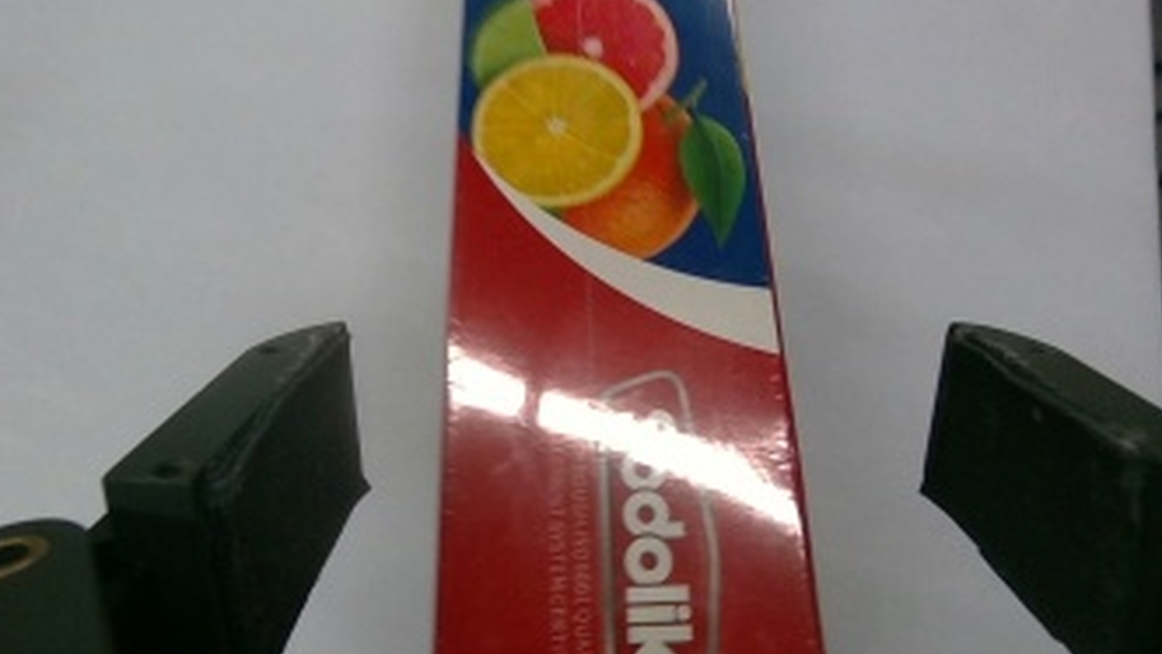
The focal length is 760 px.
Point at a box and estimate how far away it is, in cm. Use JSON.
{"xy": [631, 641], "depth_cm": 10.1}
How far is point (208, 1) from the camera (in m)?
0.216
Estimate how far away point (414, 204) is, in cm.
18.8
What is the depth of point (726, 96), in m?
0.132
